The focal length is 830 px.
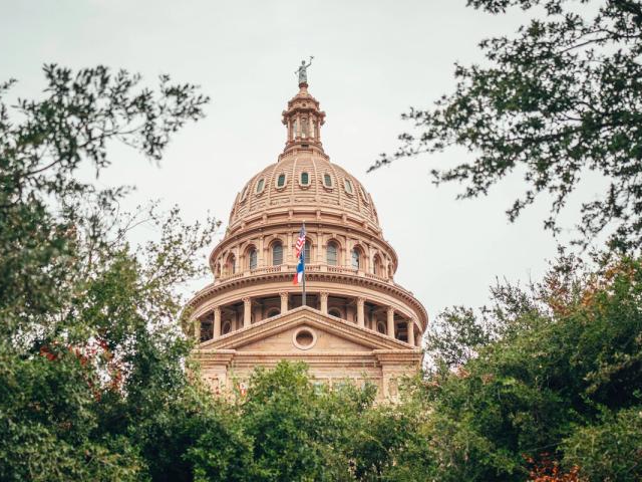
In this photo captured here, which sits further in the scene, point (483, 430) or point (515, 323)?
point (515, 323)

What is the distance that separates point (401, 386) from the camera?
29.0 metres

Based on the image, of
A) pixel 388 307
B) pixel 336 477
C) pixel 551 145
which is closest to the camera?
pixel 551 145

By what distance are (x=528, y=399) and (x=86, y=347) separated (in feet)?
35.0

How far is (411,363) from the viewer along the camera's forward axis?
4341cm

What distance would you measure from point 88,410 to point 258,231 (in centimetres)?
4773

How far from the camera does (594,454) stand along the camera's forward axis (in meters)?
17.0

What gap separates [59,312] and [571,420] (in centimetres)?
1260

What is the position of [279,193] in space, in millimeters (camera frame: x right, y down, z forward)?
(-3460, -3957, 68696)

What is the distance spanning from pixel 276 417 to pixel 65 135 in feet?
43.0

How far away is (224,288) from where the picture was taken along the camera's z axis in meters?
61.2

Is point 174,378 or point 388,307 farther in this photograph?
point 388,307

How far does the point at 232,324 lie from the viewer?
62.4 metres

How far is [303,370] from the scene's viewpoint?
26150 millimetres

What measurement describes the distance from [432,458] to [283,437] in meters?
4.75

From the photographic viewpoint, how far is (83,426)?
1710cm

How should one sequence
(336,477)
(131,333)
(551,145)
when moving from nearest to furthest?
(551,145), (131,333), (336,477)

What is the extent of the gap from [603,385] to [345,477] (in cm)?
794

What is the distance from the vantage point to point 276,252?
65.3m

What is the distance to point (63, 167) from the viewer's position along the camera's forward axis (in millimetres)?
9926

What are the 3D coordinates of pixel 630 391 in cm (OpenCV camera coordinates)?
(757, 367, 2042)

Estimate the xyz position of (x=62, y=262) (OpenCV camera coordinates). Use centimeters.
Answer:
(-325, 27, 1035)

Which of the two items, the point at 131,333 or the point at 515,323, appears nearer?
the point at 131,333
